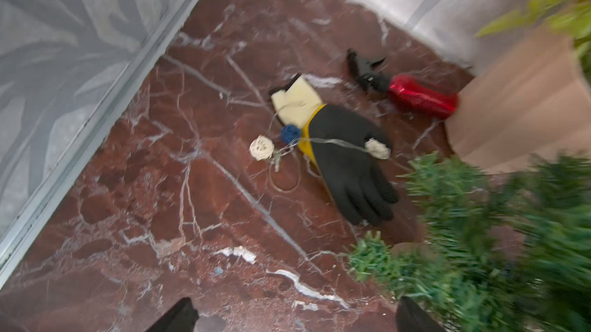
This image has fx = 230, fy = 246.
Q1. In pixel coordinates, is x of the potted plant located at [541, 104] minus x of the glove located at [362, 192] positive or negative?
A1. positive

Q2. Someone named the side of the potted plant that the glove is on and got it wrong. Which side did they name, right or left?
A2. right

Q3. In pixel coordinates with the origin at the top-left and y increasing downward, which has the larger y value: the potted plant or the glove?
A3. the glove

